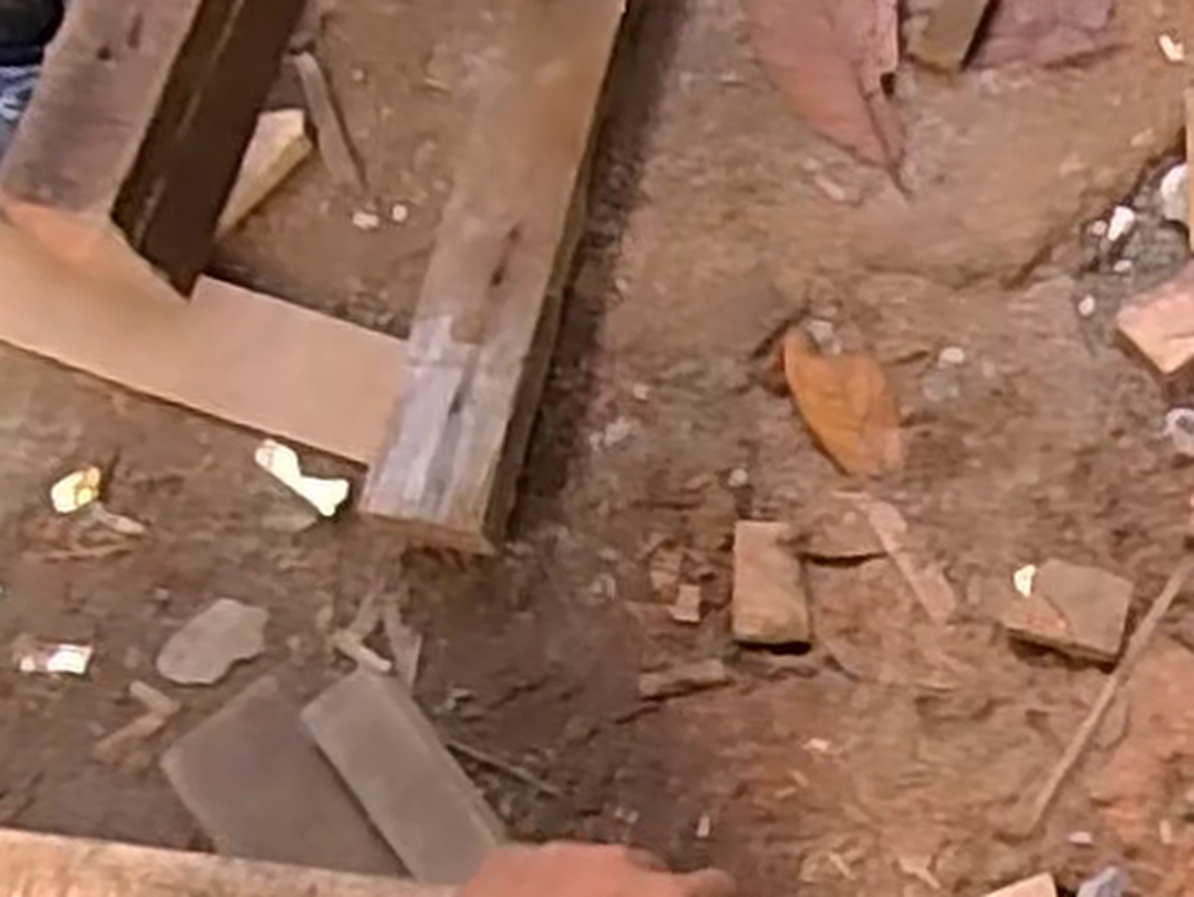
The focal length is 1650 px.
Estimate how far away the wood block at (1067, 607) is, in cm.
77.1
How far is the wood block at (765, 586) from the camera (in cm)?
78.6
